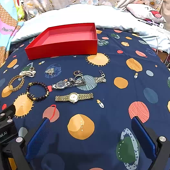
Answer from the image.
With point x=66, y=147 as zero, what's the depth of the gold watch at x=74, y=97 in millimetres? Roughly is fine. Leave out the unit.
60
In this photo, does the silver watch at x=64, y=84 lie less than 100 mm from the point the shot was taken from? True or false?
False
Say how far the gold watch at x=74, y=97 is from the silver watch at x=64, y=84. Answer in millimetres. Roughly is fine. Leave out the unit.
43
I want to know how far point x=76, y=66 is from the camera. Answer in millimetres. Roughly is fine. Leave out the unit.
268
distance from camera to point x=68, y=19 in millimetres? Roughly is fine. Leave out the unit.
559
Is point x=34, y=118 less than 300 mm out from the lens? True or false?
True
